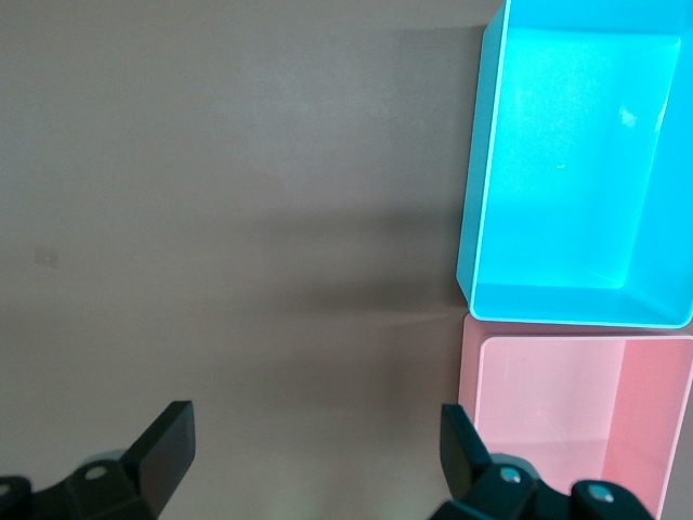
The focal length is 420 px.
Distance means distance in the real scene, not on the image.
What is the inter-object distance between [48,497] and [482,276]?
0.499 meters

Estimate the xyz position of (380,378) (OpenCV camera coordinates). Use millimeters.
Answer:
(43, 159, 570)

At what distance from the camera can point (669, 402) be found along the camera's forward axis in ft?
1.602

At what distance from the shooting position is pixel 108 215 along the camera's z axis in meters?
0.516

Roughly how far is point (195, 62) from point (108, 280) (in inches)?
11.47

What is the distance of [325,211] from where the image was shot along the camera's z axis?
0.515m

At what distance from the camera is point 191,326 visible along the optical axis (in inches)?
21.72

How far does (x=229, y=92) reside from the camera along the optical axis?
482mm

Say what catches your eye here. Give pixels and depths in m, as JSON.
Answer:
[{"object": "blue bin", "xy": [574, 163], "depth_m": 0.501}, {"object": "empty pink bin", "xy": [574, 416], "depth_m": 0.583}]

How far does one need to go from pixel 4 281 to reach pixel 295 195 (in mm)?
395

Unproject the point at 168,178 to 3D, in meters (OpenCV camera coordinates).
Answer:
(-0.219, -0.101, 0.505)

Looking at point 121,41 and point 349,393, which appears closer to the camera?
point 121,41

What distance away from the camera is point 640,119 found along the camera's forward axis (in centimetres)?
48.8

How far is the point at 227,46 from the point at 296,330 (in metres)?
0.352

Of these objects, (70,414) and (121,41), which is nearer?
(121,41)

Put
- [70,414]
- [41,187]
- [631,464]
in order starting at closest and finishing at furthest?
1. [41,187]
2. [631,464]
3. [70,414]

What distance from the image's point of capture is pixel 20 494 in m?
0.098

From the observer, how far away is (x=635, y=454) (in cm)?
54.1
